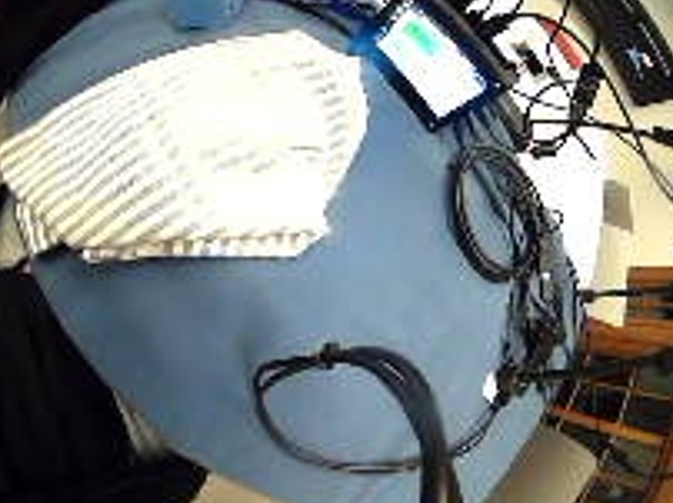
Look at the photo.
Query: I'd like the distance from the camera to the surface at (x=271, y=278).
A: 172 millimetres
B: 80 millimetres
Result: A: 172 millimetres
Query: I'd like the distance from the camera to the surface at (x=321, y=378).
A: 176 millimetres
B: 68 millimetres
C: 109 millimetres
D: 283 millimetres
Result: A: 176 millimetres
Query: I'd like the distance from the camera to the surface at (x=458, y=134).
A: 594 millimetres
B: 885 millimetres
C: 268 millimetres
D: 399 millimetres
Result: C: 268 millimetres
